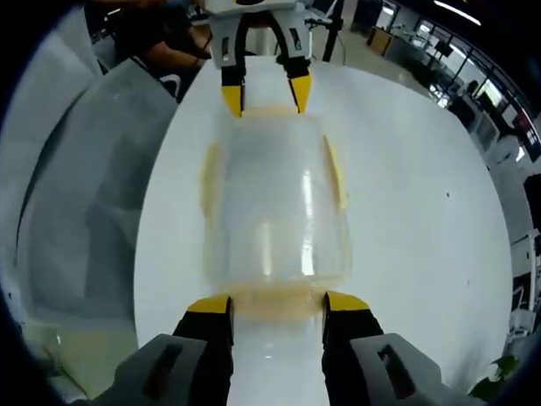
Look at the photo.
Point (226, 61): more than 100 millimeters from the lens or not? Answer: yes
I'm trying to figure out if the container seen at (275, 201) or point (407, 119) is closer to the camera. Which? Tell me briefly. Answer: The container seen at (275, 201) is nearer the lens.
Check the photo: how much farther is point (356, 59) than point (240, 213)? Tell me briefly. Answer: Estimated 2016 millimeters.
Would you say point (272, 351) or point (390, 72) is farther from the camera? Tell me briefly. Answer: Probably point (390, 72).
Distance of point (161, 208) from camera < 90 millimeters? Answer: no
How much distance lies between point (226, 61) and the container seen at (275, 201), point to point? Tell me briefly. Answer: Best guess: 159 millimeters.
